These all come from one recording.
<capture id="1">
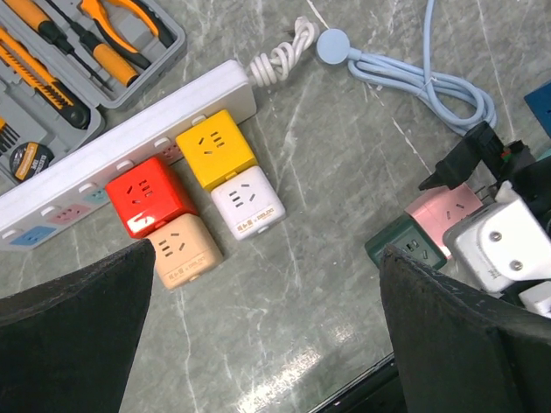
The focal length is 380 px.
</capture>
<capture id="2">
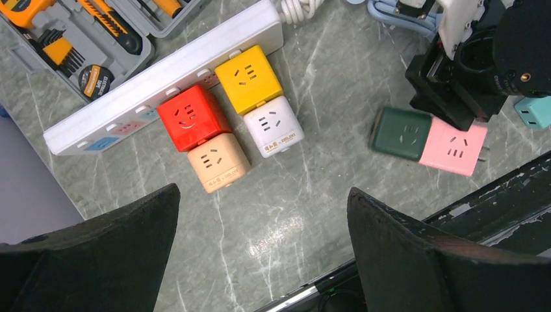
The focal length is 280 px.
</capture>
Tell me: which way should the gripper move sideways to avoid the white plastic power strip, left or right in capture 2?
Right
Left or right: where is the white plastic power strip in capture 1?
Left
